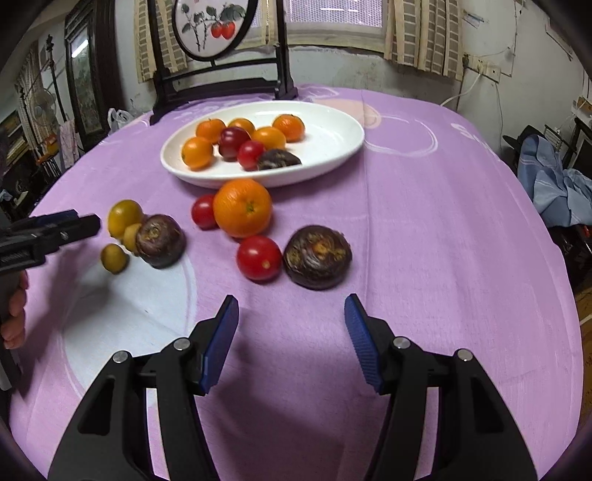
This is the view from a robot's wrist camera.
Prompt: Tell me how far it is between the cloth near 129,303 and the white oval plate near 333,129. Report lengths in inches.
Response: 12.3

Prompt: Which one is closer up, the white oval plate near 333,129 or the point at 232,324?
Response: point at 232,324

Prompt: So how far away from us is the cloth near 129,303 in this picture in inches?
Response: 5.5

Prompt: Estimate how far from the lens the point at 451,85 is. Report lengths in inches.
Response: 25.6

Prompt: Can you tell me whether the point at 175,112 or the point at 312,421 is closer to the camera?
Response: point at 312,421

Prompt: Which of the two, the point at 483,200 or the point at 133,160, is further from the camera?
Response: point at 133,160

